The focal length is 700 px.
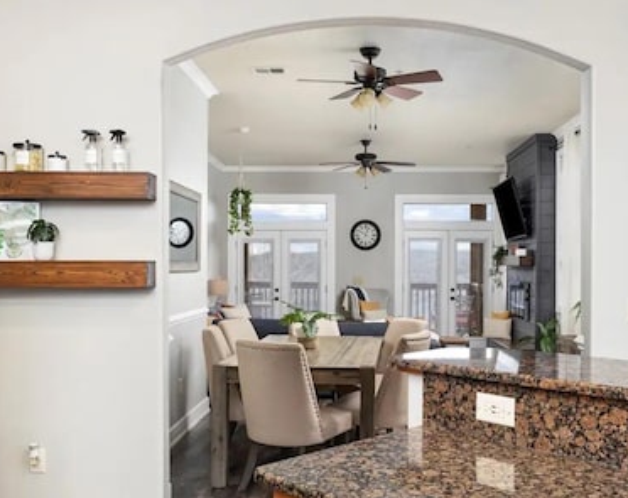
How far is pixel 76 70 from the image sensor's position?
3314 millimetres

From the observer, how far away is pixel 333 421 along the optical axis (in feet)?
12.9

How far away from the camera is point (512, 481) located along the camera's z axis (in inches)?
53.5

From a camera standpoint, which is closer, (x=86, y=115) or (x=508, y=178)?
(x=86, y=115)

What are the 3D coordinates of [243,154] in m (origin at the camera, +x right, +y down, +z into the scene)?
(-0.94, -1.28, 9.54)

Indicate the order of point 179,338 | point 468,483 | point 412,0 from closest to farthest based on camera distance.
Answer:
point 468,483 < point 412,0 < point 179,338

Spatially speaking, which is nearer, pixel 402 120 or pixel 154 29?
pixel 154 29

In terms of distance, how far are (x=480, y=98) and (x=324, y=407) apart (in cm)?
338

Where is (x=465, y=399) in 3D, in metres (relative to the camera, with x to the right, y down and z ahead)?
(0.38, 0.37, 1.71)

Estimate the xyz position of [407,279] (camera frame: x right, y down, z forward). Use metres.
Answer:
(1.44, 0.47, 10.61)

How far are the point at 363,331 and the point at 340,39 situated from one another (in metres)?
3.17

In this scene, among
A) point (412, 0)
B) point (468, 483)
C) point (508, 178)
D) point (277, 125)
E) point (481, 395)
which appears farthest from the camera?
point (508, 178)

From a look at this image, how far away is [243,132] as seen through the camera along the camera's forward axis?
789 centimetres

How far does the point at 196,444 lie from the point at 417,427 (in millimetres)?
3619

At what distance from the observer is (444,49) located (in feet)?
15.8

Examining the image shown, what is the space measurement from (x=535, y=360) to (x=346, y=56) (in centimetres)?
358

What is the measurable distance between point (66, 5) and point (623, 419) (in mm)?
3005

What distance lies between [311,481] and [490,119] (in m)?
6.23

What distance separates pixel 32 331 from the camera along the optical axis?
3.32 meters

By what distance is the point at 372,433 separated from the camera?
4.05 metres

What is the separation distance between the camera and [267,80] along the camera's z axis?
18.4ft

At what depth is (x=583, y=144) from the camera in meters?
3.29

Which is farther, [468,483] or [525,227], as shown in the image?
[525,227]
